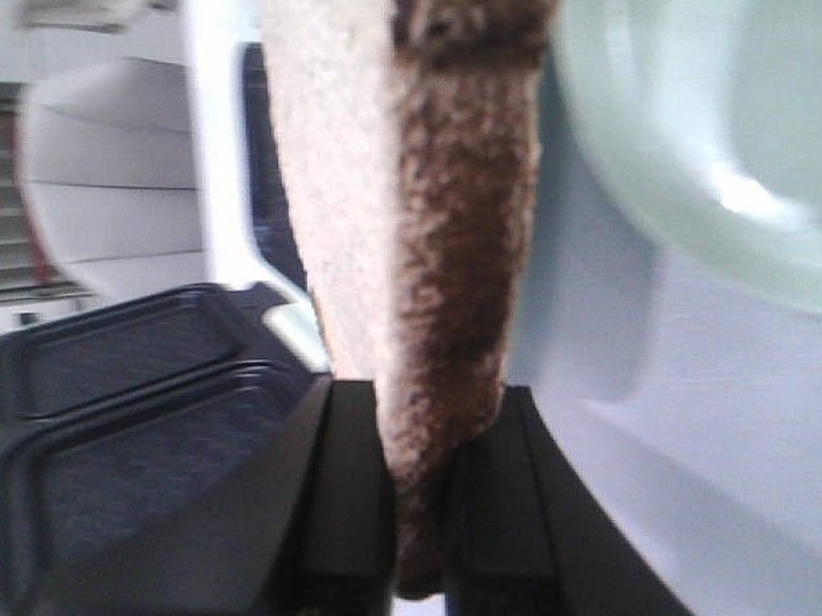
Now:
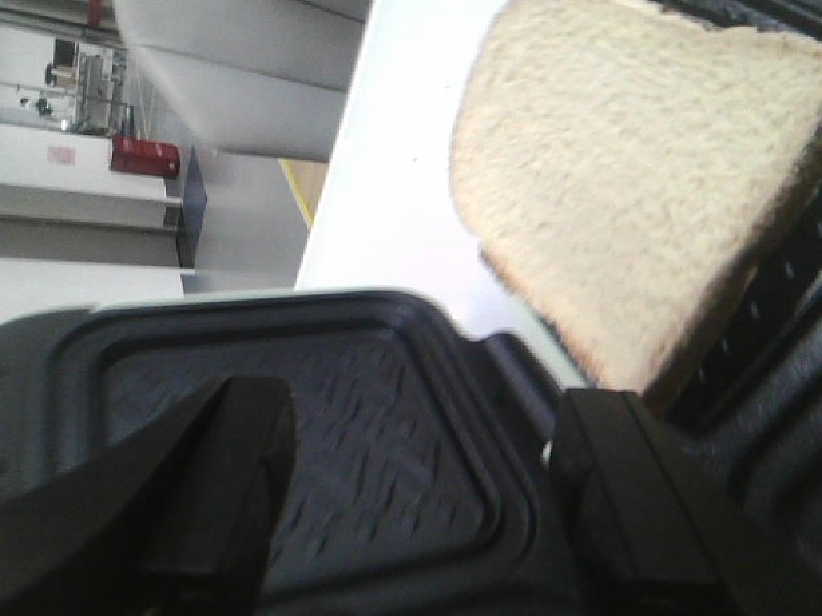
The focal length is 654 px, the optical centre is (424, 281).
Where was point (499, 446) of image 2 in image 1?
[247, 326]
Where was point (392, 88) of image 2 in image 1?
[225, 206]
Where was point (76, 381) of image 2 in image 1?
[7, 360]
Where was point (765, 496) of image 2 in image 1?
hidden
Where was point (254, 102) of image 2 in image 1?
[173, 276]
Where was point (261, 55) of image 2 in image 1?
[169, 239]
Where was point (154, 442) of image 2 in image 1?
on the gripper
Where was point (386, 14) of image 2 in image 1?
[210, 162]
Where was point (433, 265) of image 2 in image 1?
hidden
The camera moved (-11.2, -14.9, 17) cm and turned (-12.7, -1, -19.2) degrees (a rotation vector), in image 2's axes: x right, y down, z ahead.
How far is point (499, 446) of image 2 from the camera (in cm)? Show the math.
In image 1: (247, 326)
Lens distortion: small
Without the rotation = (247, 326) rotated by (12.7, 1, 19.2) degrees = (275, 123)
Disparity in y = 123 − 446 = -323 px
Pixels from centre = 123 − 281 = -158 px
Depth = (focal length × move down − pixels from centre × move ahead) ÷ disparity = (654 × (-14.9) − (-158) × 17) ÷ (-323) = (-9744.6 − (-2686)) ÷ (-323) = -7058.6 ÷ (-323) = 21.9 cm
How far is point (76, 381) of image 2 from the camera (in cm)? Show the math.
In image 1: (7, 360)
Lens distortion: small
Without the rotation = (7, 360) rotated by (12.7, 1, 19.2) degrees = (36, 76)
Disparity in y = 76 − 381 = -305 px
Pixels from centre = 76 − 281 = -205 px
Depth = (focal length × move down − pixels from centre × move ahead) ÷ disparity = (654 × (-14.9) − (-205) × 17) ÷ (-305) = (-9744.6 − (-3485)) ÷ (-305) = -6259.6 ÷ (-305) = 20.5 cm
